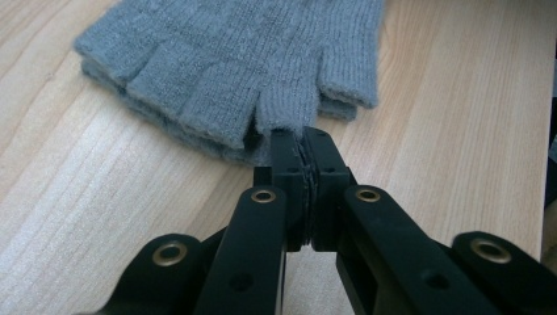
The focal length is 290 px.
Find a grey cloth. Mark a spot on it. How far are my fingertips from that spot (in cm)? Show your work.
Where the fingertips would meet: at (291, 145), depth ≈ 10.8 cm
Grey cloth: at (213, 64), depth ≈ 11.1 cm
Forward = object depth - fingertip depth = 11.1 - 10.8 = 0.3 cm
Right of the fingertips ≈ -3.0 cm
Down from the fingertips ≈ -3.2 cm
Total distance = sqrt(forward^2 + right^2 + down^2) = sqrt(0.3^2 + (-3.0)^2 + (-3.2)^2) = 4.4 cm
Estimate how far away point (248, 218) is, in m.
0.066
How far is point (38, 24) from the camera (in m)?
0.128
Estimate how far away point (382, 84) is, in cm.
15.3
